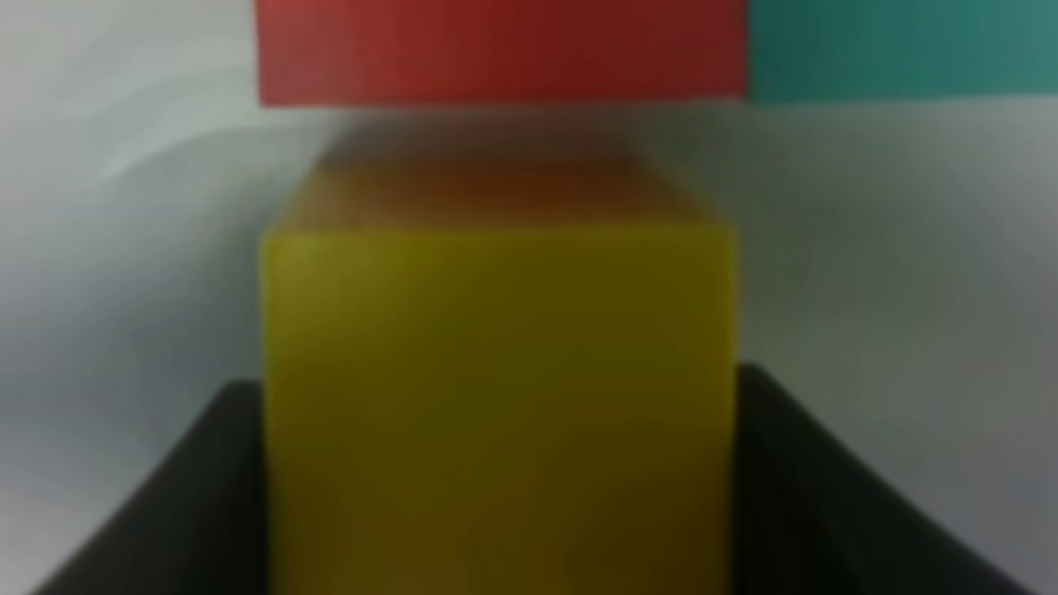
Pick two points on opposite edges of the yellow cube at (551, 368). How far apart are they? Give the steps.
Actual size ≈ 3.9 cm
Edges: (264, 368), (736, 368)
Apparent size = 736 − 264 = 472 px
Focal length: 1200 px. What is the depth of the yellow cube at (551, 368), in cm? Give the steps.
Distance from the camera = focal length × actual size / apparent size = 1200 × 3.9 / 472 = 9.9 cm
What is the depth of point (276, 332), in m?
0.100
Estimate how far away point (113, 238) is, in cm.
13.6
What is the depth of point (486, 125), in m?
0.134
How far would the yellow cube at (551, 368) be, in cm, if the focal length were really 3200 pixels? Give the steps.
Distance from the camera = focal length × actual size / apparent size = 3200 × 3.9 / 472 = 26.4 cm
